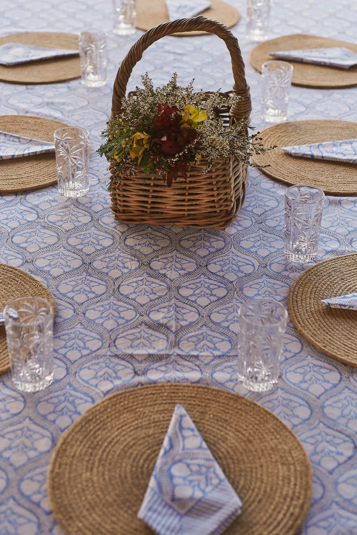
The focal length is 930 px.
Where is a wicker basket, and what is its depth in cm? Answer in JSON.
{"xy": [199, 186], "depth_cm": 183.1}
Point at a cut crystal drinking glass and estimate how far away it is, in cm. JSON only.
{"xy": [29, 342], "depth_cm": 147.6}
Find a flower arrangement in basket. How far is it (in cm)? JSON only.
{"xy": [178, 143], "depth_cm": 174.4}
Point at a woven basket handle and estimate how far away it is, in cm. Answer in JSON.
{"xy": [180, 27], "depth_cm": 177.2}
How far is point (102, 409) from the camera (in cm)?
146.4
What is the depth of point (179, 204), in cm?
184.7
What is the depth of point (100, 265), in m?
1.787
